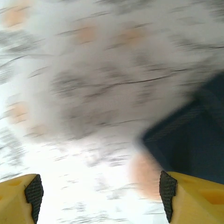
How far left or right of the fingertips is the navy card holder @ [209, 140] (inches)? Tell me briefly. Answer: About 2.7 in to the right, I think.
How far ahead along the tool axis is the navy card holder @ [209, 140] from the TCP (inches)? Tell me briefly. Answer: 1.0 in along the approach axis.
